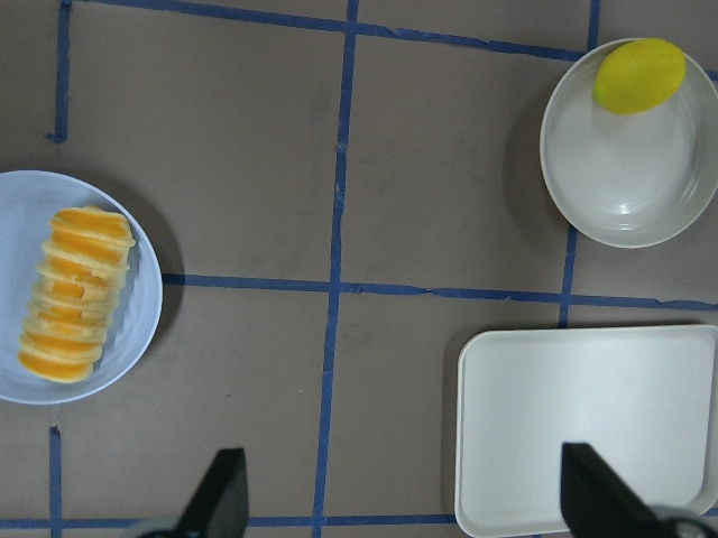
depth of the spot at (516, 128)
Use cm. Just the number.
50.3
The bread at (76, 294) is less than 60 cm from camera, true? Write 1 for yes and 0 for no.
1
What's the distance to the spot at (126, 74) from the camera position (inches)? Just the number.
17.7
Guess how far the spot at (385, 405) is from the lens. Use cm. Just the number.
51.7
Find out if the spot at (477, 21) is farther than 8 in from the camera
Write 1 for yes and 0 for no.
1
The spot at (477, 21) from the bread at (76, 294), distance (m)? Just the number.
0.427
